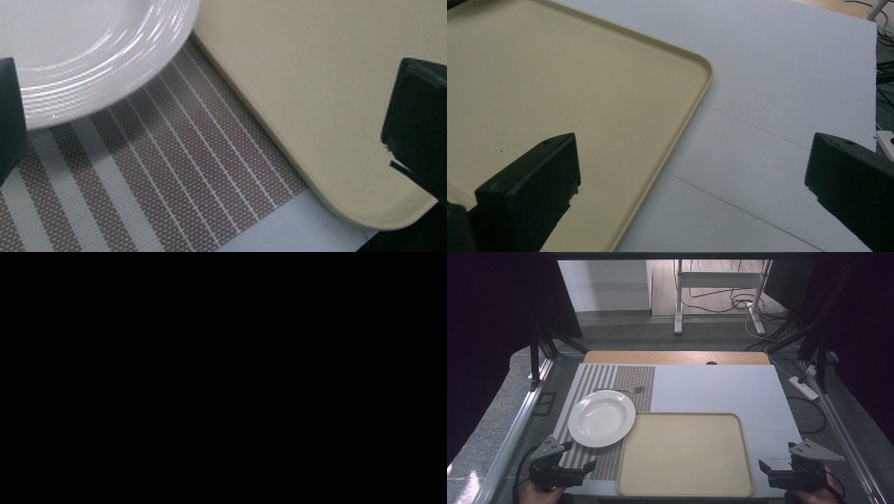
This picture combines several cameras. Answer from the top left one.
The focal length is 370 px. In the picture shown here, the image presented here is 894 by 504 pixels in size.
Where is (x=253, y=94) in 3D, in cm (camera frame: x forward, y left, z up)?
(23.2, -1.8, 2.0)

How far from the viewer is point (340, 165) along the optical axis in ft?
0.74

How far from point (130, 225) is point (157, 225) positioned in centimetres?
1.4

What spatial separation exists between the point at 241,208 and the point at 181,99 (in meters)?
0.07

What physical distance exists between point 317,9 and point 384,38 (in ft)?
0.17

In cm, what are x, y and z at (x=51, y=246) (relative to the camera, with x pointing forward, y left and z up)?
(16.9, 8.1, -5.7)

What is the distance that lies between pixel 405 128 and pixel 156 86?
0.16m

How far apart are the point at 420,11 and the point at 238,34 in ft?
0.51

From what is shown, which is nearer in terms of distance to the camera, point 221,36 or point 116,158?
point 116,158

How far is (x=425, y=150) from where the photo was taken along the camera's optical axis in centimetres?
8.4

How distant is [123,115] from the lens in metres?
0.21

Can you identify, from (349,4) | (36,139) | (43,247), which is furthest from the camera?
(349,4)

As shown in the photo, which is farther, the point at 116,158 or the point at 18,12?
the point at 18,12

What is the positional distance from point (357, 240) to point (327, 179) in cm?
3.5

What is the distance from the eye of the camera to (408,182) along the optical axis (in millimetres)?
230

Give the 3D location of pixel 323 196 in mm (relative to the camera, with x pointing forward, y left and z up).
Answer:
(206, -52, -37)

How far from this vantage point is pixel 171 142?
0.21 m

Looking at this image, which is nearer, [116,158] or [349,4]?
[116,158]

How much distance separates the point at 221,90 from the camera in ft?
0.76

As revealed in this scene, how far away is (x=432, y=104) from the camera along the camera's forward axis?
0.08 m

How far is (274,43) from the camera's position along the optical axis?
0.833 ft

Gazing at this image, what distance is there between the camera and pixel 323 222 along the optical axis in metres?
0.21

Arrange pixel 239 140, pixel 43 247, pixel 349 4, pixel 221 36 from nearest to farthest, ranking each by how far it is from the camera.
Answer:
pixel 43 247
pixel 239 140
pixel 221 36
pixel 349 4
